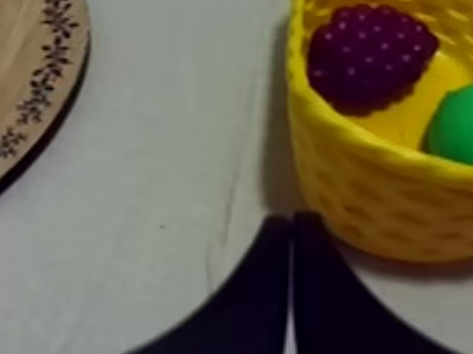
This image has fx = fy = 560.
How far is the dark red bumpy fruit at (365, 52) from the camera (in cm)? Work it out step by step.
Physical span ≈ 6.7 cm
Endpoints: (331, 19), (405, 92)
Span in the image = √((405 − 331)² + (92 − 19)²) = 104 px
Depth = focal length × physical span / span in the image = 560 × 6.7 / 104 = 36.1 cm
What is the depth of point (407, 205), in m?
0.242
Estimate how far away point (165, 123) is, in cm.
33.3
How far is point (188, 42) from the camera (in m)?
0.384
